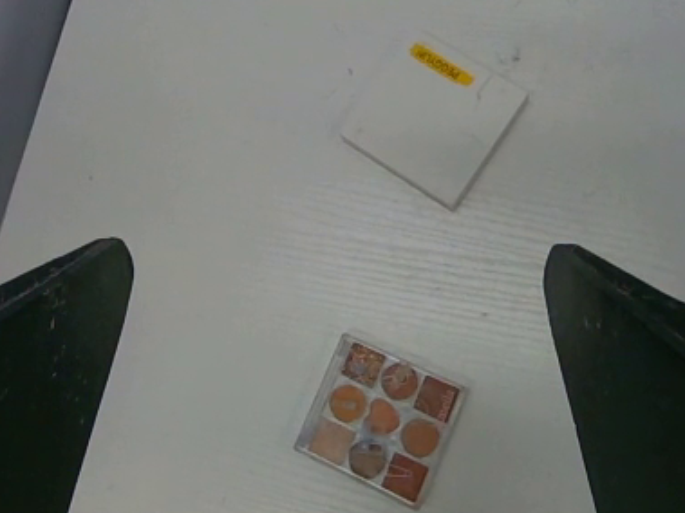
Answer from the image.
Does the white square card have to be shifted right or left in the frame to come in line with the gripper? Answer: left
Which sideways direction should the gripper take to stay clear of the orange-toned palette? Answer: left
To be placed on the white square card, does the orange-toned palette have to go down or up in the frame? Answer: up
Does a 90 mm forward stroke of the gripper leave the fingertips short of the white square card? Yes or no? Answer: yes
